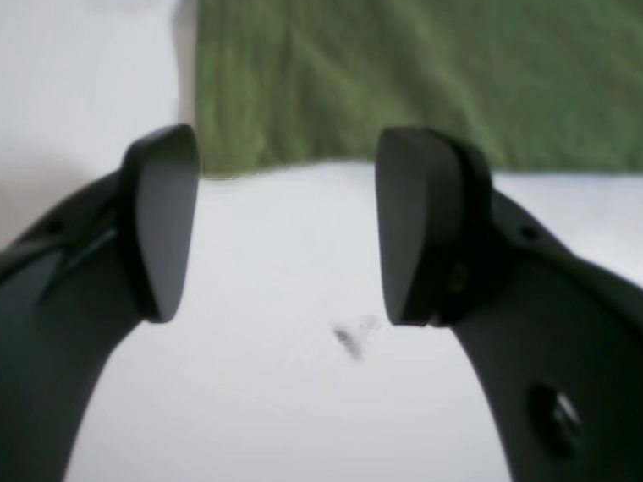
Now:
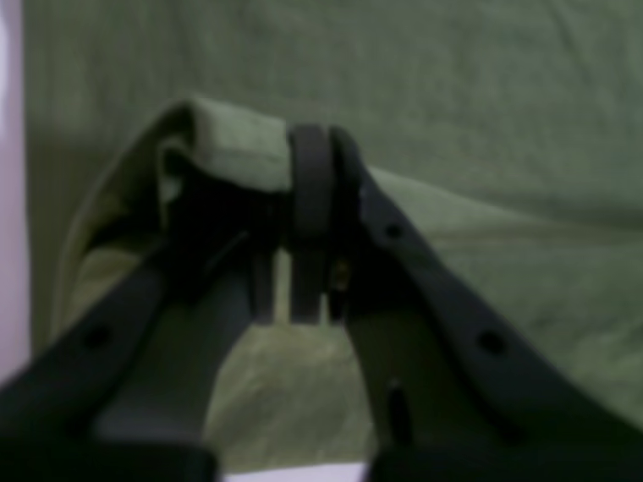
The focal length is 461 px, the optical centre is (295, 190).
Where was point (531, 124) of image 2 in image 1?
out of view
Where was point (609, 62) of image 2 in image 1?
out of view
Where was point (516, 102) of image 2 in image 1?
out of view
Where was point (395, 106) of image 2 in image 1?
out of view
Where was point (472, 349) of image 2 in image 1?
on the gripper
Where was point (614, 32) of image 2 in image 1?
out of view
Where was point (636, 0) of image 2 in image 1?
out of view
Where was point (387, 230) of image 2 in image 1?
on the gripper
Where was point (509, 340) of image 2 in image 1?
on the gripper
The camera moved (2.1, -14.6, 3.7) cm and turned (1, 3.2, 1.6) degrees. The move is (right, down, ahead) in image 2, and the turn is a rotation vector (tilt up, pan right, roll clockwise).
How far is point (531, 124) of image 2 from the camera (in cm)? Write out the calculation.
Same point in image 1: out of view, so can't triangulate
Depth ~ 22.4 cm
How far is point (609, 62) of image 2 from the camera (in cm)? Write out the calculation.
Same point in image 1: out of view, so can't triangulate
Depth ~ 24.3 cm
